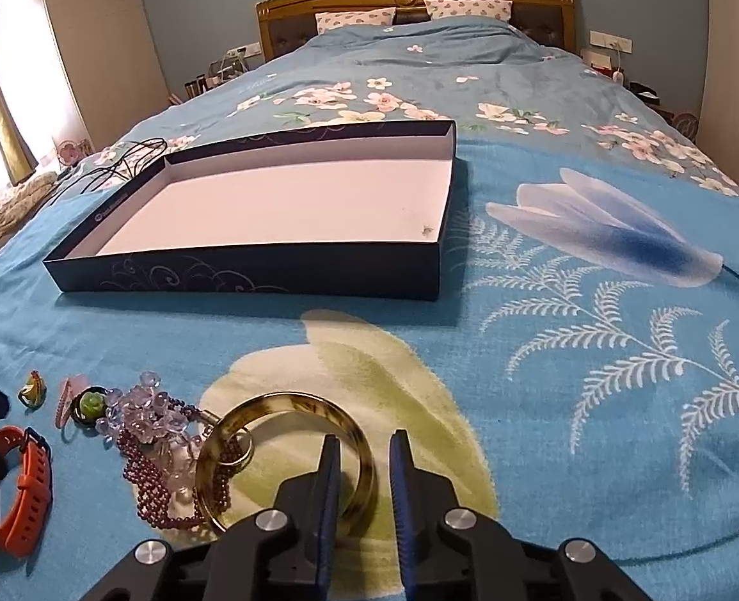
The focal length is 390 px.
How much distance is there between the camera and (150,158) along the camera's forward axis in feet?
2.869

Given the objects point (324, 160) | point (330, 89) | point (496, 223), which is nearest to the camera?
point (496, 223)

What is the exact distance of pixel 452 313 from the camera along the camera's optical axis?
6.87 inches

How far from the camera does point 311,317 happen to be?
0.606 ft

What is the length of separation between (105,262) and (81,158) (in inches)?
102.89

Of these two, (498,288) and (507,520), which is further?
(498,288)

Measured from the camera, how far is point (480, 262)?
201 millimetres

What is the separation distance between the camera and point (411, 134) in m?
0.305

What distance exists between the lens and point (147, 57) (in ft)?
7.019

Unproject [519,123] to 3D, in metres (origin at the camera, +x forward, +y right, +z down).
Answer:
(0.666, 0.286, -0.347)

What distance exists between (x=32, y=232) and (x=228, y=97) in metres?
0.918

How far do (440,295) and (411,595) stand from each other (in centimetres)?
14.0

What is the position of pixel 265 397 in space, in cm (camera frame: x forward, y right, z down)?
(13.9, -3.9, 3.6)

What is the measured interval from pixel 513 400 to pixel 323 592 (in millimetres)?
101

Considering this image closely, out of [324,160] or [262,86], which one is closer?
[324,160]

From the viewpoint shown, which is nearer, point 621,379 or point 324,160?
point 621,379

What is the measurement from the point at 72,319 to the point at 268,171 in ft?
0.678

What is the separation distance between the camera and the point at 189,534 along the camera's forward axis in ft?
0.358

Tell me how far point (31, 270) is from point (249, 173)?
0.257 meters

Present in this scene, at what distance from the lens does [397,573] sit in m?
0.095

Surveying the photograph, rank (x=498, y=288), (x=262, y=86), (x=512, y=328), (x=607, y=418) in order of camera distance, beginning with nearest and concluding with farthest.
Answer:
1. (x=607, y=418)
2. (x=512, y=328)
3. (x=498, y=288)
4. (x=262, y=86)

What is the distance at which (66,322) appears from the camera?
218 mm

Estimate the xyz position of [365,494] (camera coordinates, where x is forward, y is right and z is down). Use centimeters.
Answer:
(11.3, -0.1, 6.0)
